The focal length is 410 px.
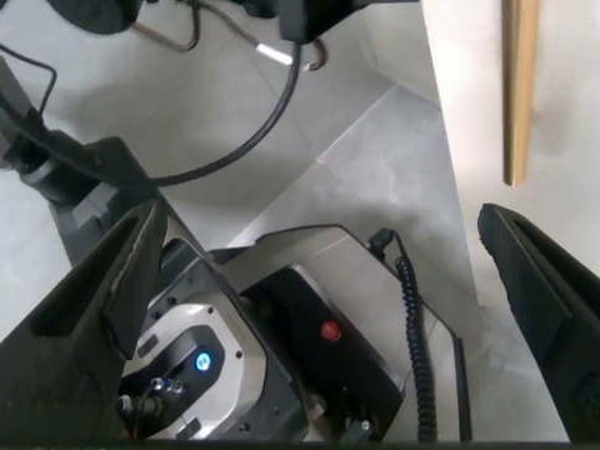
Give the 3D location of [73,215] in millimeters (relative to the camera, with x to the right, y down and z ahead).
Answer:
(-369, -15, 660)

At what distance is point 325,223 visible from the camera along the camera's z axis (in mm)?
920

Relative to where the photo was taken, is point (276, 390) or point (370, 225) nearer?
point (276, 390)

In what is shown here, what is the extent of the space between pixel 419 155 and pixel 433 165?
40mm

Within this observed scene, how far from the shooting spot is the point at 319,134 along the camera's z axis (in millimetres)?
917

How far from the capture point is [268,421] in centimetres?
50.1

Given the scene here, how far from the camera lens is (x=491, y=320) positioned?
709 mm

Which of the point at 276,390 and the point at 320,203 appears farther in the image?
the point at 320,203

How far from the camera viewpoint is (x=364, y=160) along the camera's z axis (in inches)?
36.64

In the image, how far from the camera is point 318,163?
0.977 metres

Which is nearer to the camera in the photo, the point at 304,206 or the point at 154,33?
the point at 154,33

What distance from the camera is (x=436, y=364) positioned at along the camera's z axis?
0.700 m

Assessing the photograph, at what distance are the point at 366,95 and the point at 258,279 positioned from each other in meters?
0.494

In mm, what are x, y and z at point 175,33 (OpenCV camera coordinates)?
(-199, -308, 651)

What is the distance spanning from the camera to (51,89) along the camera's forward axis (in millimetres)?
630

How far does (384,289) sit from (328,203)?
26.5 cm

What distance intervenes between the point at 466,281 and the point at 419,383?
0.201 meters

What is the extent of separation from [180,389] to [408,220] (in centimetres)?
52.9

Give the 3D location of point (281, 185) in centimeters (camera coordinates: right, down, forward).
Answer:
(-4.1, -9.3, 96.3)

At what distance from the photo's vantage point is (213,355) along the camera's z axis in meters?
0.536

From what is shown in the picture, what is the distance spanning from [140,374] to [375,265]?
443 millimetres
